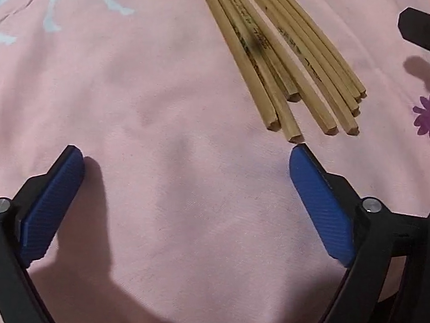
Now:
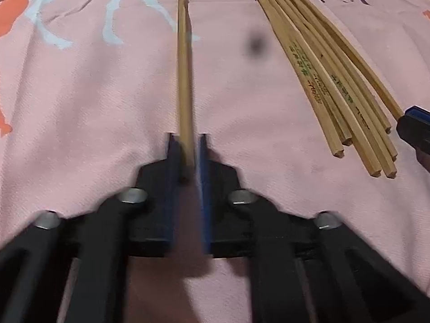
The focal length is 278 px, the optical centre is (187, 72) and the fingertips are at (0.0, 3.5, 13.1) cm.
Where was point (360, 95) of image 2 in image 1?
[311, 45]
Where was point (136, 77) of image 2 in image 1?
[70, 59]
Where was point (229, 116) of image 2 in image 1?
[158, 84]
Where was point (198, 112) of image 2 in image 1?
[127, 83]
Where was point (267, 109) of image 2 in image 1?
[196, 71]
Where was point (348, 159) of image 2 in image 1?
[294, 117]
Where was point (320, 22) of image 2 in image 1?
out of view
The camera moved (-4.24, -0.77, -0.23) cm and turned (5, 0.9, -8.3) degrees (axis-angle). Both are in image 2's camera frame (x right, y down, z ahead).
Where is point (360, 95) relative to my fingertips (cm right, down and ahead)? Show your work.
In image 1: (311, 45)
Lens distortion: too large to triangulate
Depth ≈ 15.9 cm
Right of the camera ≈ 11.5 cm
Down from the camera ≈ 1.5 cm
Offset = (right, down, depth) − fingertips = (11.5, 1.5, 15.9) − (0.0, 3.5, 13.1) = (11.5, -2.0, 2.8) cm
If I closed now, would that point be between the fingertips? no
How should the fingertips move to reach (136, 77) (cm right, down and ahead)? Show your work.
In image 1: (70, 59)
Lens distortion: too large to triangulate
Depth ≈ 15.5 cm
Right of the camera = (x − centre x) × depth / focal length = (136 − 187) × 15.5 / 278 = -2.8 cm
Down from the camera = (y − centre y) × depth / focal length = (77 − 72) × 15.5 / 278 = 0.3 cm
Offset = (right, down, depth) − fingertips = (-2.8, 0.3, 15.5) − (0.0, 3.5, 13.1) = (-2.8, -3.2, 2.4) cm
If I closed now, would that point be between the fingertips? no
